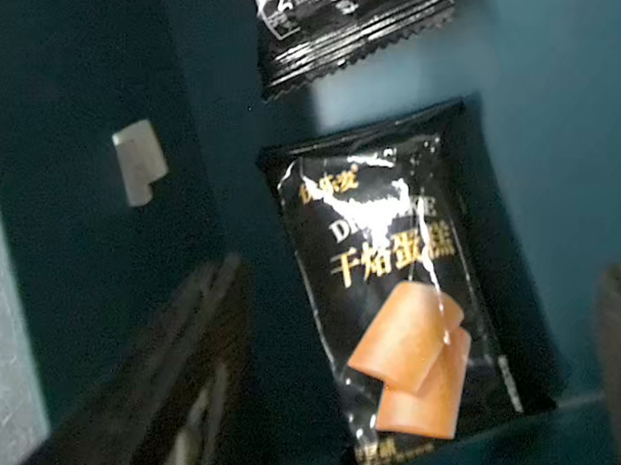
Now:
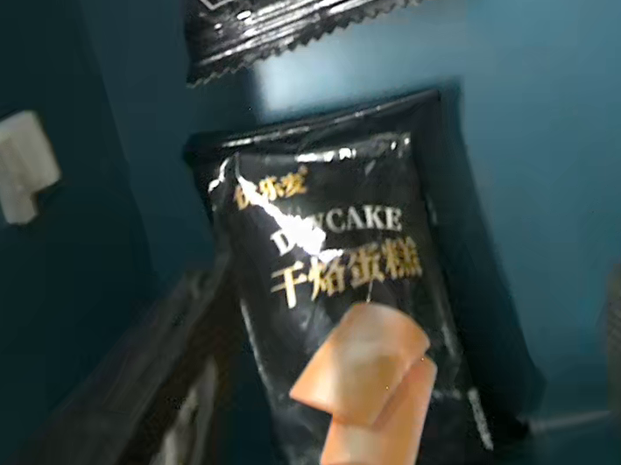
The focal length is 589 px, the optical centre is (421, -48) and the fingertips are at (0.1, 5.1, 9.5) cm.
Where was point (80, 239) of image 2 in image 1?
[178, 228]
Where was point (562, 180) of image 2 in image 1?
[571, 174]
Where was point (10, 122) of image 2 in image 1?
[133, 127]
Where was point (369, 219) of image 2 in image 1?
[409, 208]
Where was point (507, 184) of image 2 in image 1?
[523, 178]
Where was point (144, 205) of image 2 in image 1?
[221, 204]
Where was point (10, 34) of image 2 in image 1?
[130, 61]
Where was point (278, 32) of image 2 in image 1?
[332, 56]
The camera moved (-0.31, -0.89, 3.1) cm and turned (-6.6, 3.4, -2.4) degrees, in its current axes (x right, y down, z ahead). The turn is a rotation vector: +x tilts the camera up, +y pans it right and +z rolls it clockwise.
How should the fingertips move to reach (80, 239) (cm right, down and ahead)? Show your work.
In image 1: (178, 228)
Lens distortion: small
Without the rotation = (178, 228) rotated by (6.6, -3.4, 2.4) degrees = (138, 144)
Disparity in y = 144 - 239 = -95 px
Pixels from centre = 144 - (-48) = 192 px
Depth = (focal length × move down - pixels from centre × move ahead) / disparity = (589 × (-0.89) - 192 × 3.1) / (-95) = (-524.21 - 595.2) / (-95) = -1119.41 / (-95) = 11.8 cm
Right of the camera ≈ -6.9 cm
Down from the camera ≈ 5.4 cm
Offset = (right, down, depth) - fingertips = (-6.9, 5.4, 11.8) - (0.1, 5.1, 9.5) = (-7.0, 0.3, 2.3) cm
Would closing now pinch that exact spot? no
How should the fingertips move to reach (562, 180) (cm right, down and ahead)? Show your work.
In image 1: (571, 174)
Lens distortion: small
Without the rotation = (571, 174) rotated by (6.6, -3.4, 2.4) degrees = (522, 102)
Disparity in y = 102 - 180 = -78 px
Pixels from centre = 102 - (-48) = 150 px
Depth = (focal length × move down - pixels from centre × move ahead) / disparity = (589 × (-0.89) - 150 × 3.1) / (-78) = (-524.21 - 465) / (-78) = -989.21 / (-78) = 12.7 cm
Right of the camera ≈ 3.1 cm
Down from the camera ≈ 4.6 cm
Offset = (right, down, depth) - fingertips = (3.1, 4.6, 12.7) - (0.1, 5.1, 9.5) = (3.0, -0.5, 3.2) cm
Would closing now pinch that exact spot? no
